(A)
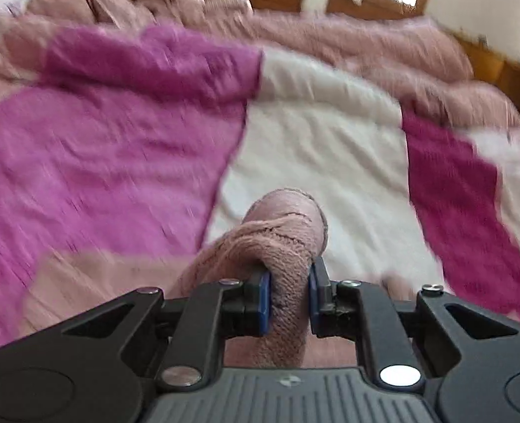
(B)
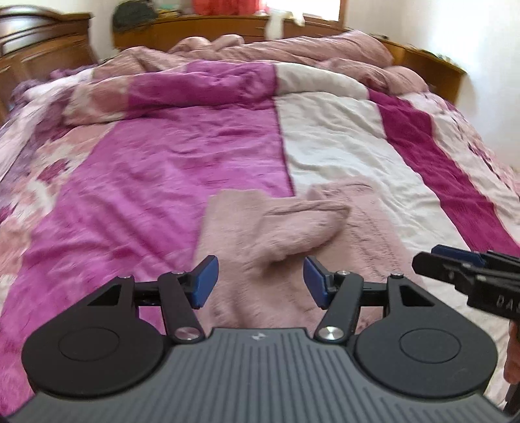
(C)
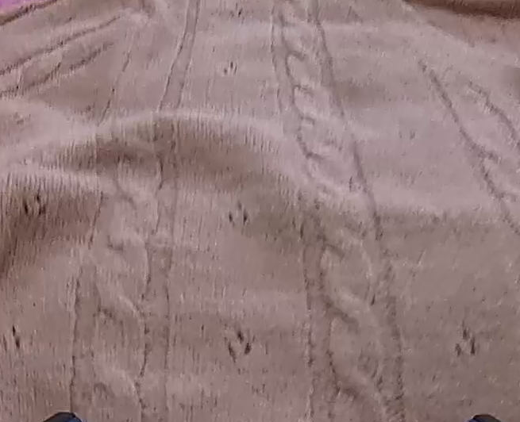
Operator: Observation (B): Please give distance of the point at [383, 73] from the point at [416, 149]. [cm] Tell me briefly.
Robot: They're about 36.0 centimeters apart.
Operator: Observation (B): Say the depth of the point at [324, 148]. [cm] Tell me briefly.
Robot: I'd estimate 46.6 centimeters.
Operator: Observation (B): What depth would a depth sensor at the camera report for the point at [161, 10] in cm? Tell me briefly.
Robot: I'd estimate 158.4 centimeters.
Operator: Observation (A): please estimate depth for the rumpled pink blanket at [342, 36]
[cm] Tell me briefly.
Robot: That's 91.8 centimeters.
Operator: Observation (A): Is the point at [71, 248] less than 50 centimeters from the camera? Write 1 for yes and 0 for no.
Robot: 1
